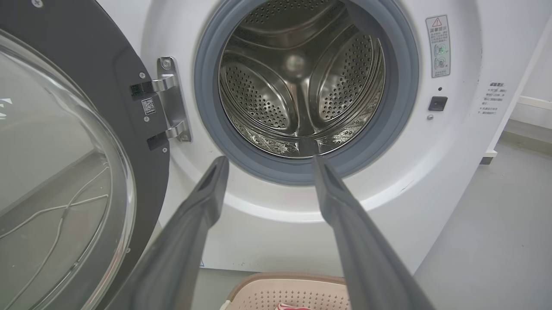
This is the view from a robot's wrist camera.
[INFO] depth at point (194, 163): 40.5 centimeters.
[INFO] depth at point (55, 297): 21.4 centimeters.
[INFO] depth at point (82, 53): 20.7 centimeters.
